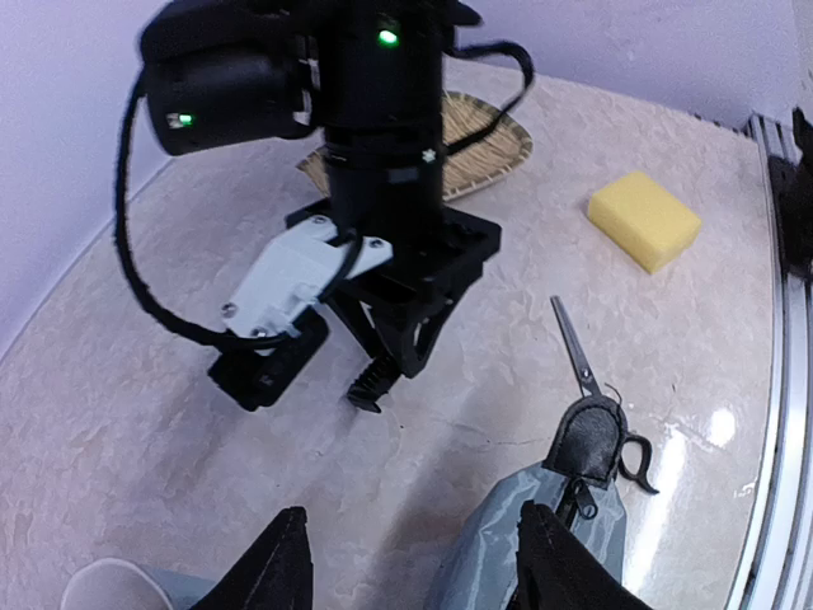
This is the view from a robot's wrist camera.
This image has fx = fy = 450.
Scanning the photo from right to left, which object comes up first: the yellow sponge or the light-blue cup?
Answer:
The yellow sponge
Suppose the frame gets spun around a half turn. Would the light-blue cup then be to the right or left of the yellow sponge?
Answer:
Right
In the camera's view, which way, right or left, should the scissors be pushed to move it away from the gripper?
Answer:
Right
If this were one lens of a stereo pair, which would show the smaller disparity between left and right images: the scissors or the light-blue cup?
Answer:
The scissors
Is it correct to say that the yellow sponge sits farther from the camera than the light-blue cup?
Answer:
Yes
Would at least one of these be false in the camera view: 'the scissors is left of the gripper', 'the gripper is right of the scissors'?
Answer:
Yes
